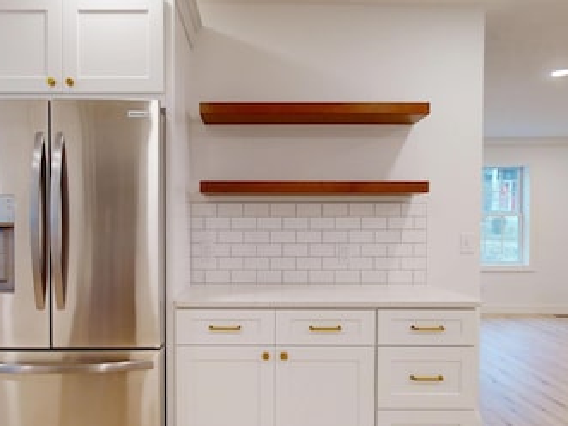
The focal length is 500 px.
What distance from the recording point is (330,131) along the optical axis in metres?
2.89

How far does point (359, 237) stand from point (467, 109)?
94 centimetres

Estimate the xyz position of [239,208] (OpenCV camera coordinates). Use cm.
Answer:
(-26, -2, 282)

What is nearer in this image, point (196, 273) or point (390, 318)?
point (390, 318)

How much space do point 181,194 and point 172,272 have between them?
1.44 feet

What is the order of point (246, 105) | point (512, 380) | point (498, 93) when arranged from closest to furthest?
point (246, 105), point (512, 380), point (498, 93)

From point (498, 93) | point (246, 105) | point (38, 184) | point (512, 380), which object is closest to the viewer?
point (38, 184)

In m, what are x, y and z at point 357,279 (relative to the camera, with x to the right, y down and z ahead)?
(0.41, 0.38, 2.86)

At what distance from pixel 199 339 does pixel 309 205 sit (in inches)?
41.1

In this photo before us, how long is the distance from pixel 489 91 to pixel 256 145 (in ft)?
9.42

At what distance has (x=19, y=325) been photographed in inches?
78.2

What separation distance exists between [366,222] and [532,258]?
17.3 ft

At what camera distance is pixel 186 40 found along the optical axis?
2.62 metres

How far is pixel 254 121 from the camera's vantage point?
2.73 meters

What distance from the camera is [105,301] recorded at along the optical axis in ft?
6.66

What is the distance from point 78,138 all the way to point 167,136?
37cm

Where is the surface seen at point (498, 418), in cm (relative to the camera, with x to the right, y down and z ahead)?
(136, 131, 323)

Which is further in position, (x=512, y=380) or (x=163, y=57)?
(x=512, y=380)

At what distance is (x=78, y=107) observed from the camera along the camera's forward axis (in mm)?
2035

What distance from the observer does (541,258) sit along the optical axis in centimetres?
719

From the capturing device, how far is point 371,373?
222 cm

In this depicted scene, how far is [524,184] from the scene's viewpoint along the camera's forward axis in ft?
23.8
